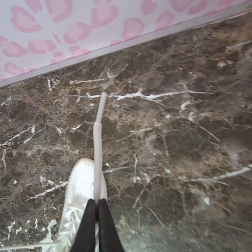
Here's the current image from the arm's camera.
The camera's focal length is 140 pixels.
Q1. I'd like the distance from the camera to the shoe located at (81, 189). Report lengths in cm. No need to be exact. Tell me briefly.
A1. The shoe located at (81, 189) sits 28 centimetres from the camera.

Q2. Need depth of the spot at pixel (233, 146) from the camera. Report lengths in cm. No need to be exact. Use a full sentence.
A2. The camera is separated from the spot at pixel (233, 146) by 31 centimetres.

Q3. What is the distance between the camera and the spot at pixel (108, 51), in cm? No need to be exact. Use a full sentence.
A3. The camera is separated from the spot at pixel (108, 51) by 38 centimetres.

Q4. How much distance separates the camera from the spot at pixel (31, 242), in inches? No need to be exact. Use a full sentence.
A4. The spot at pixel (31, 242) is at a depth of 12 inches.

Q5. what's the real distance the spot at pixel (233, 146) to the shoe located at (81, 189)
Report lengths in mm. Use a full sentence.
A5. The shoe located at (81, 189) lies at a distance from the spot at pixel (233, 146) of about 301 millimetres.

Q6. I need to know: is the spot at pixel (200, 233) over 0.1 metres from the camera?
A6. Yes

